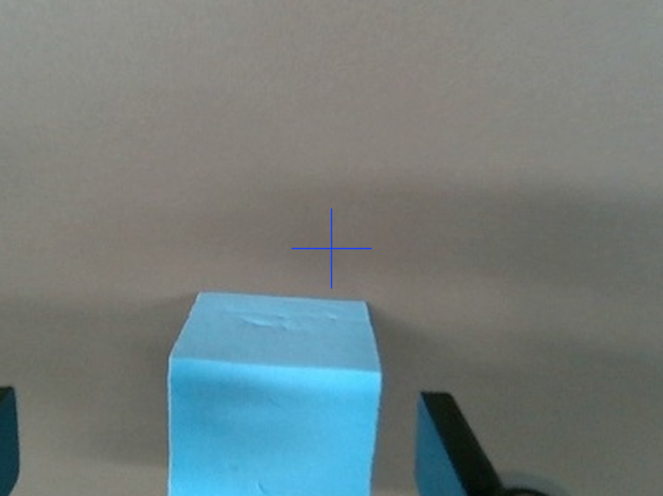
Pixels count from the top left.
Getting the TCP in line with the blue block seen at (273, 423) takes 0.013 m right and 0.019 m down.
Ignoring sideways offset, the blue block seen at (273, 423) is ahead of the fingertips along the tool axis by 0.027 m.
